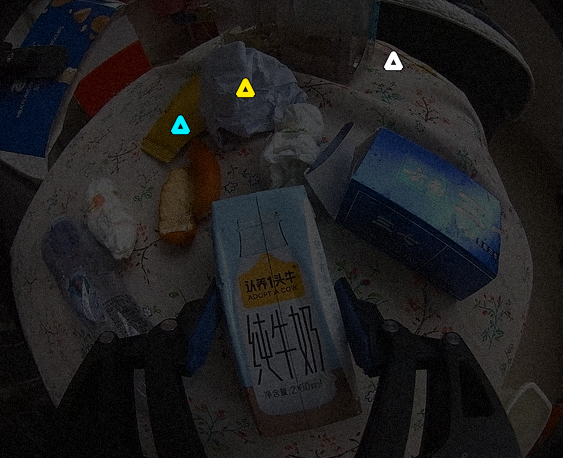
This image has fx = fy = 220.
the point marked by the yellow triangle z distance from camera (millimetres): 118
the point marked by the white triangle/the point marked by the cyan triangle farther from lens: point marked by the white triangle
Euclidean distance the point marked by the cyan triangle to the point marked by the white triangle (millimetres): 273
